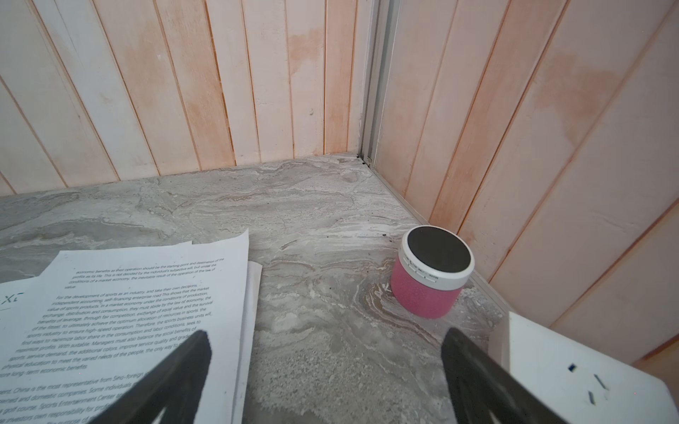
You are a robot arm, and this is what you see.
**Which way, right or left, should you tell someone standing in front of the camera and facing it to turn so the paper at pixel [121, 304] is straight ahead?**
right

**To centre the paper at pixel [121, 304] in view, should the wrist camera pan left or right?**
left

